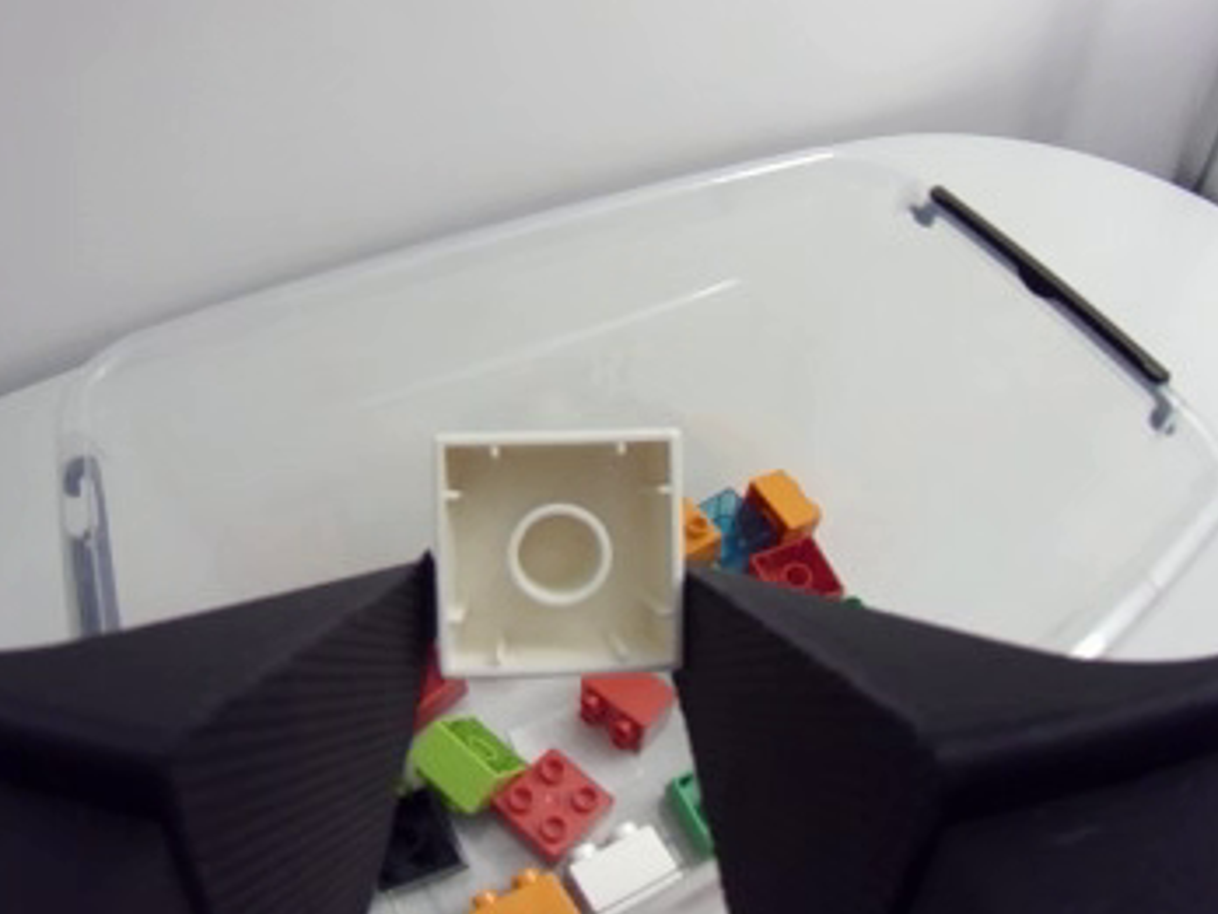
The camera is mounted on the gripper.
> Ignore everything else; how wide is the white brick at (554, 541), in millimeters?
Approx. 31 mm.
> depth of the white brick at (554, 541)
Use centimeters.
Approx. 10.1 cm.
